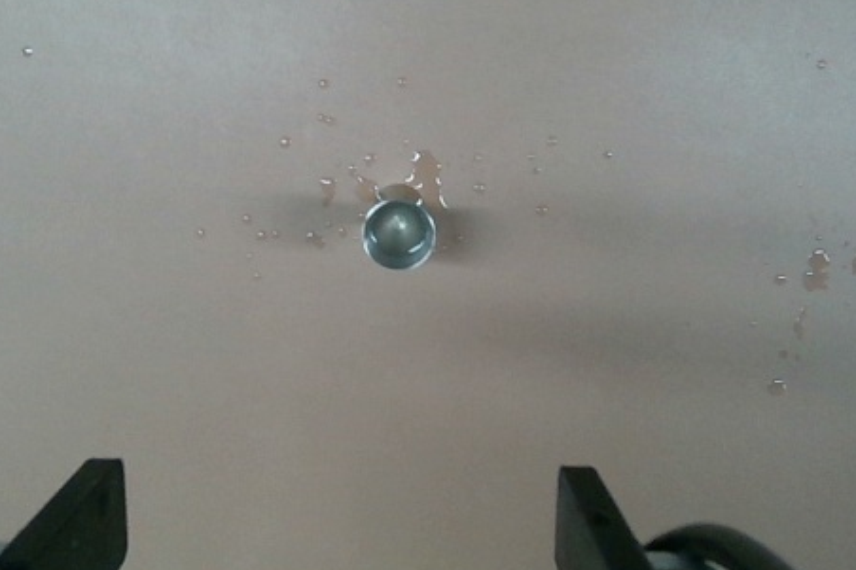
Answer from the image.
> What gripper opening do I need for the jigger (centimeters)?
~4.8 cm
